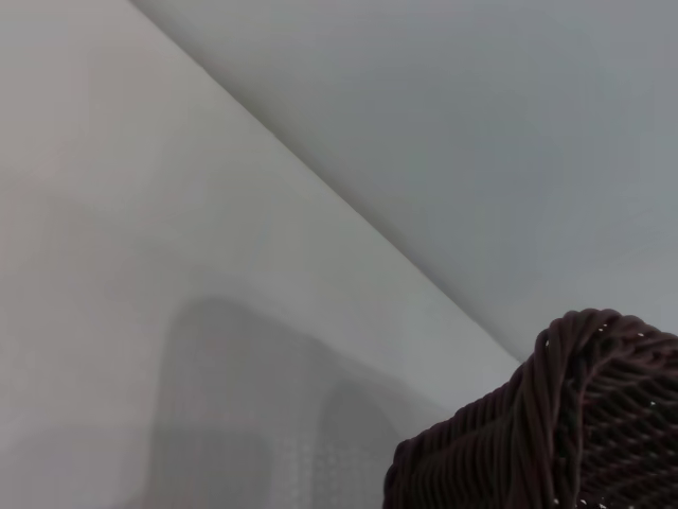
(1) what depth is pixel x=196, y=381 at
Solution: From the viewpoint of this photo, pixel x=196, y=381 is 10.6 inches away.
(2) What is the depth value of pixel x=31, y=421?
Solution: From the look of it, pixel x=31, y=421 is 8.3 inches from the camera.
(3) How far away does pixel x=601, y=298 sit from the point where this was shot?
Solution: Measured from the camera, pixel x=601, y=298 is 19.9 inches away.
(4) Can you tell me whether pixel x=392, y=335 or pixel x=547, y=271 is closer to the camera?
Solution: Of pixel x=547, y=271 and pixel x=392, y=335, the one nearer the lens is pixel x=392, y=335.
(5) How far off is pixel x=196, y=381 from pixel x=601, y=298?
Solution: Between pixel x=601, y=298 and pixel x=196, y=381, the distance is 14.0 inches.
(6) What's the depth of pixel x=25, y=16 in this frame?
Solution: The camera depth at pixel x=25, y=16 is 10.6 inches.
